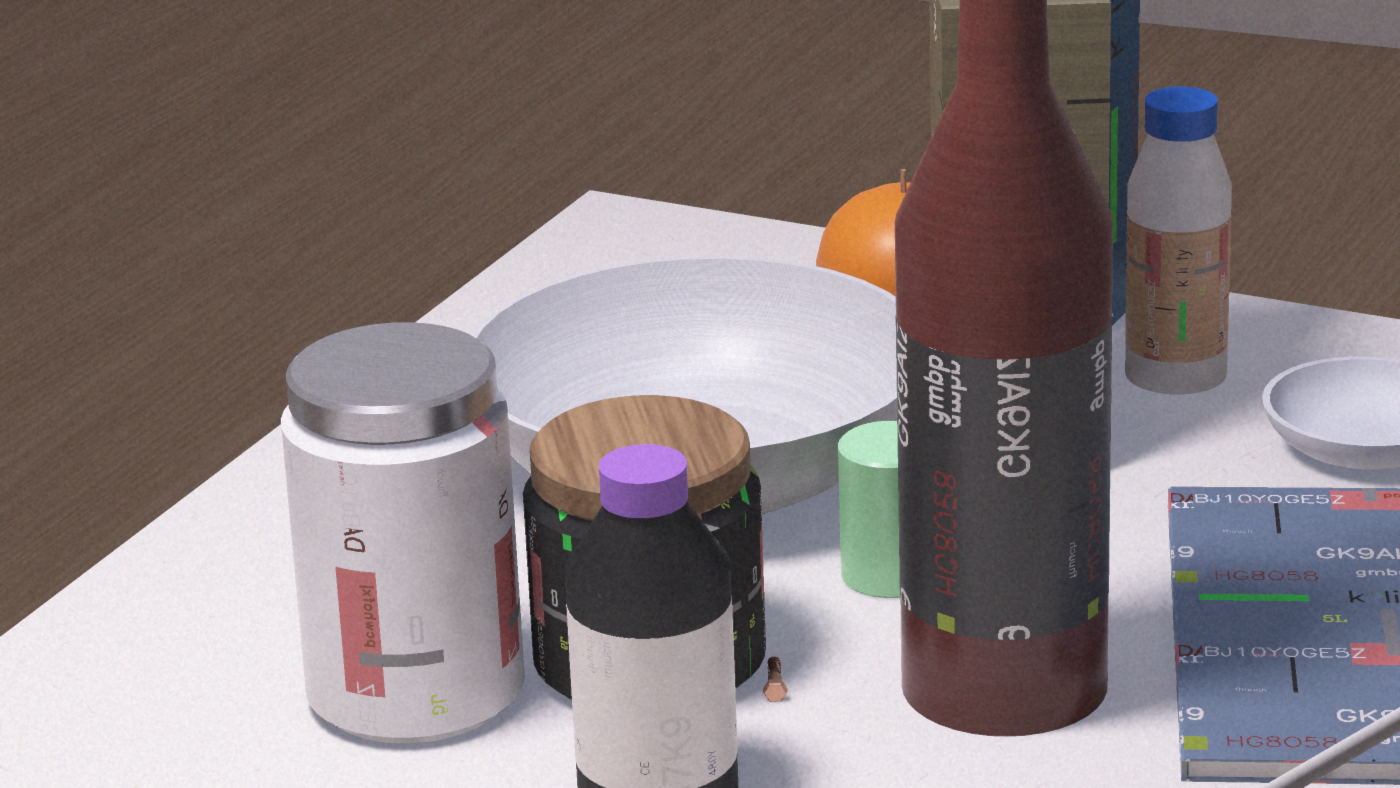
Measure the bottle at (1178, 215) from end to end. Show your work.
True span ≈ 13.1 cm
Opposite edges: (1176, 393), (1181, 87)
Apparent span = √((1181 − 1176)² + (393 − 87)²) = 306 px
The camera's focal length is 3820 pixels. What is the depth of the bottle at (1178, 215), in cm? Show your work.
Distance from the camera = focal length × true span ÷ apparent span = 3820 × 13.1 ÷ 306 = 163.5 cm
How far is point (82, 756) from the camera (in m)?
1.39
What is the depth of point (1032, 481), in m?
1.33
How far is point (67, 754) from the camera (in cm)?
138.9
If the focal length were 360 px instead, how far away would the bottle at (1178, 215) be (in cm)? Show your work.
Distance from the camera = focal length × true span ÷ apparent span = 360 × 13.1 ÷ 306 = 15.4 cm
